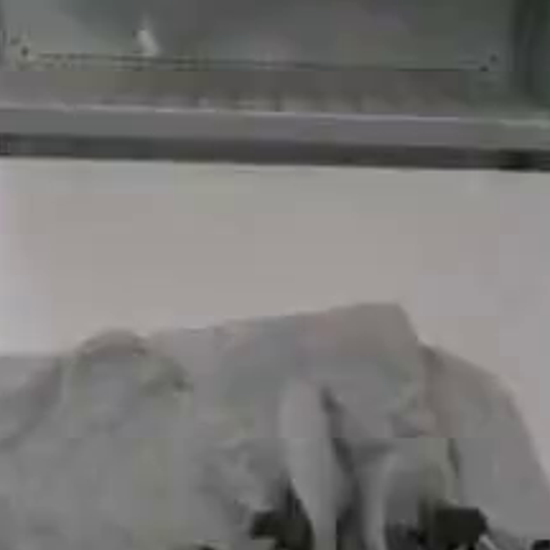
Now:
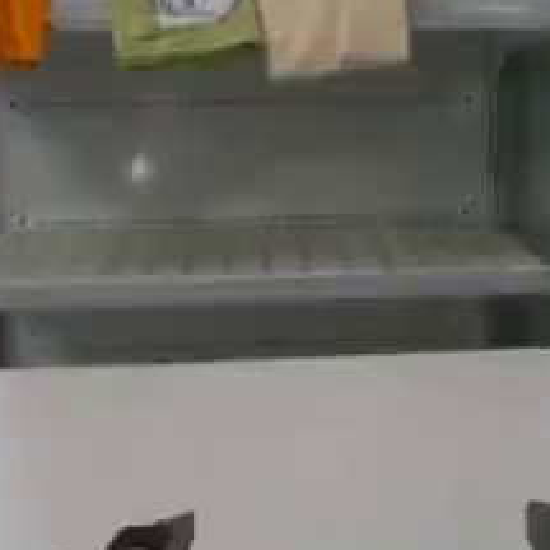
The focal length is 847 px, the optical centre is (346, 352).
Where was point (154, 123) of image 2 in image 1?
out of view
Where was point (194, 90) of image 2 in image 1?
out of view
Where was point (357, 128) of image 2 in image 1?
out of view
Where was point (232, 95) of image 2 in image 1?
out of view
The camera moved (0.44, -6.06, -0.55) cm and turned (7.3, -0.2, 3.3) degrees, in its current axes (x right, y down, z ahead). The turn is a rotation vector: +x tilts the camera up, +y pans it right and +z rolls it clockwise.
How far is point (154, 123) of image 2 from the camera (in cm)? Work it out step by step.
Same point in image 1: out of view, so can't triangulate
Estimated depth ≈ 146.3 cm
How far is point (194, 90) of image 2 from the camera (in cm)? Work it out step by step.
Same point in image 1: out of view, so can't triangulate
Estimated depth ≈ 145.0 cm
